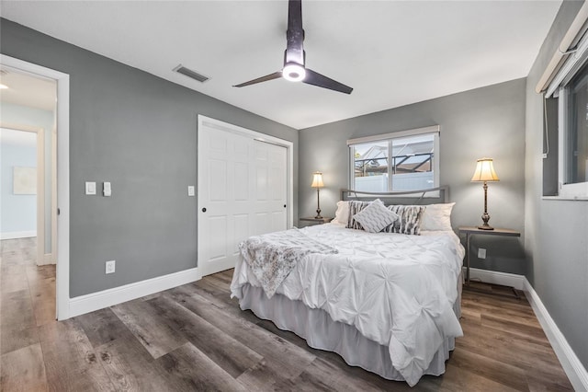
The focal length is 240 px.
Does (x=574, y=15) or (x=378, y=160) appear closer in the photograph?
(x=574, y=15)

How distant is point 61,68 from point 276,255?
262 cm

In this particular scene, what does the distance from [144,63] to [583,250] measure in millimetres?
3957

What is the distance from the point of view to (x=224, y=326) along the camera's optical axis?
6.81ft

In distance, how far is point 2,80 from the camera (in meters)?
2.85

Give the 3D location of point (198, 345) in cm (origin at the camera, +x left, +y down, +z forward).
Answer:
(72, 113, 180)

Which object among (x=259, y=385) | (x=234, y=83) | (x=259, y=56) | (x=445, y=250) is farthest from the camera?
(x=234, y=83)

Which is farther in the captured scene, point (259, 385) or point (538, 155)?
point (538, 155)

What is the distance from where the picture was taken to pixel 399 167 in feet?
12.5

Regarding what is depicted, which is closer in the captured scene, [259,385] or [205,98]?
[259,385]

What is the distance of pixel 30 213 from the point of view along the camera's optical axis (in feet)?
21.7

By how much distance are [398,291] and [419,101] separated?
3193 millimetres

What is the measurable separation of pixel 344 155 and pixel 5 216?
8.73 metres

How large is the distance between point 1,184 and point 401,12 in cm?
961

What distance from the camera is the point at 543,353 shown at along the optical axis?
1682 mm

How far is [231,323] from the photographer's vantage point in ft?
6.96

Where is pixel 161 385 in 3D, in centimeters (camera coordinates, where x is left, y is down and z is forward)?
(80, 113, 143)

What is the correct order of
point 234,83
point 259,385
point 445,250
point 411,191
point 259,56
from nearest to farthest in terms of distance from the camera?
point 259,385, point 445,250, point 259,56, point 234,83, point 411,191

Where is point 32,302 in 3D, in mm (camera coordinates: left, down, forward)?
(2736, 1111, 2494)

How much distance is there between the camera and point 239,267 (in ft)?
7.72

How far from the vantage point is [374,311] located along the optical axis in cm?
144

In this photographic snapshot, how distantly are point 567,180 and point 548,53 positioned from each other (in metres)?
1.12

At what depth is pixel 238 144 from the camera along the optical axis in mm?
3889
